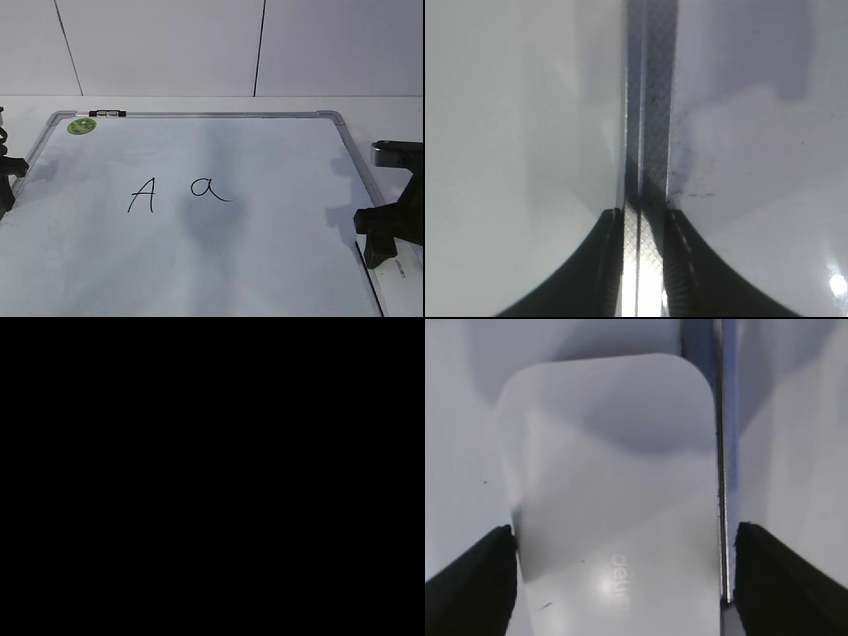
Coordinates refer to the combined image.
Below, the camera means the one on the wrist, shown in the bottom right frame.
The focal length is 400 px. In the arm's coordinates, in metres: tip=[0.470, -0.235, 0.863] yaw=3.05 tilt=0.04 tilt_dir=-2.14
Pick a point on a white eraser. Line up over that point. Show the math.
White eraser: pixel (614, 505)
Spot straight below the gripper: (624, 542)
Gap right in the picture: about -0.003 m
Gap up in the picture: about 0.012 m
Picture right, in the arm's axes = (cos(yaw), sin(yaw)) = (cos(3.05), sin(3.05)) = (-0.996, 0.091)
Picture up, in the arm's axes = (-sin(yaw), cos(yaw)) = (-0.091, -0.996)
Move = gap right * picture right + gap up * picture up = -0.003 * (-0.996, 0.091) + 0.012 * (-0.091, -0.996) = (0.002, -0.012) m
New position = tip + move = (0.470, -0.235) + (0.002, -0.012) = (0.472, -0.247) m
Distance to move = sqrt(0.002^2 + (-0.012)^2) = 0.012 m
Lined up to begin with (within 0.02 m)? 0.012 < 0.02, so yes
